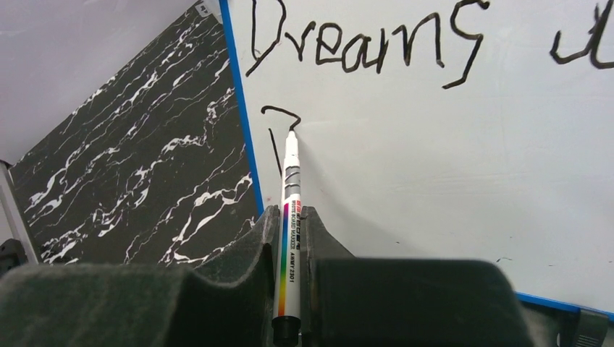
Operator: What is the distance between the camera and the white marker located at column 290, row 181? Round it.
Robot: about 0.16 metres
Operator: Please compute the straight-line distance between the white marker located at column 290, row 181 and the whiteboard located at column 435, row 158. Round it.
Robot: about 0.08 metres
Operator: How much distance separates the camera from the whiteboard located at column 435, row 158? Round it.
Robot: about 0.18 metres
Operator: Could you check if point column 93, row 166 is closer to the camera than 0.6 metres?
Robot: yes
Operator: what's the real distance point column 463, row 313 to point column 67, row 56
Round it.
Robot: about 0.67 metres
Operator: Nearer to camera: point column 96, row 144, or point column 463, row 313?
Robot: point column 463, row 313
